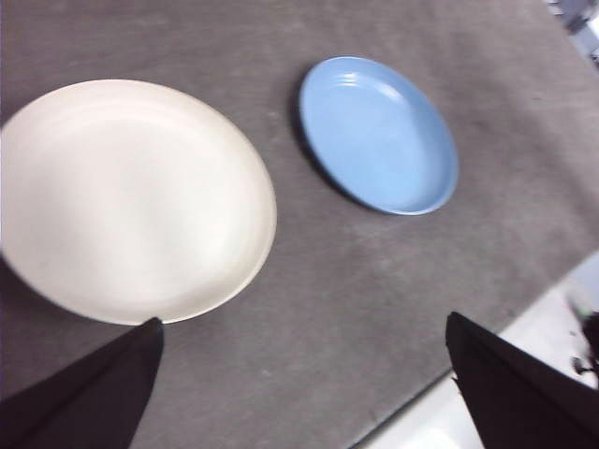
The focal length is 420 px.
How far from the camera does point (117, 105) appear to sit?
0.349m

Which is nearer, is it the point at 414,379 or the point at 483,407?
the point at 483,407

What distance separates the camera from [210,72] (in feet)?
1.388

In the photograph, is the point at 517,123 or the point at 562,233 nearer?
the point at 562,233

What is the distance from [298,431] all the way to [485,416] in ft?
0.846

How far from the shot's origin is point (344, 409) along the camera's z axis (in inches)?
13.83

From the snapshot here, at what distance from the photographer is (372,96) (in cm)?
52.0

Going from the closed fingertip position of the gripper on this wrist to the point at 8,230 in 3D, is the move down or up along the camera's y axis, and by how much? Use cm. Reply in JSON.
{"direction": "up", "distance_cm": 2.6}

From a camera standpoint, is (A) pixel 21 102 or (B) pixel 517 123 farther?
(B) pixel 517 123

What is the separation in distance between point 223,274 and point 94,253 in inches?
3.65

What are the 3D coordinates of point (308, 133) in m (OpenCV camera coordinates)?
(0.002, -0.093, 0.431)

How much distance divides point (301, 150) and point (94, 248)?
8.60 inches

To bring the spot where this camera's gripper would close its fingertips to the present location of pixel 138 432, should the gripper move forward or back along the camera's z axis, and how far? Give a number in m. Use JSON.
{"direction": "forward", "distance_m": 0.157}

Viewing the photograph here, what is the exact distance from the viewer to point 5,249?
26.5 cm

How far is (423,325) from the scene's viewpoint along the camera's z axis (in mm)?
422

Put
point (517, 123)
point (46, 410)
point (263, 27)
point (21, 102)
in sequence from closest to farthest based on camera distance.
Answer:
point (46, 410) < point (21, 102) < point (263, 27) < point (517, 123)

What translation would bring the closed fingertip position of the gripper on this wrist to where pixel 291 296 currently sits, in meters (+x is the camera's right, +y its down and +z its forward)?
(-0.014, 0.033, 0.246)

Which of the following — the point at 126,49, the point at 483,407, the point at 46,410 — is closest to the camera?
the point at 46,410

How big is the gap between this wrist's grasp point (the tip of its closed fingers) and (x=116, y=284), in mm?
225

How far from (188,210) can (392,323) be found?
8.48 inches

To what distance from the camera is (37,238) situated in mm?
289

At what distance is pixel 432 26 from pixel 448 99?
0.463 feet

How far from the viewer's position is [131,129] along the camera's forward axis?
0.355 meters

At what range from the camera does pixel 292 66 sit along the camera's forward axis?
18.88 inches

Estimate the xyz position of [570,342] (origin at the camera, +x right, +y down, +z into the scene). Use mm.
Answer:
(313, 140, 507)

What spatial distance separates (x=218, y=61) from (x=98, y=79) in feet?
0.392

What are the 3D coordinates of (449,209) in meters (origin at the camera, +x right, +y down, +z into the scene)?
(0.171, -0.019, 0.508)
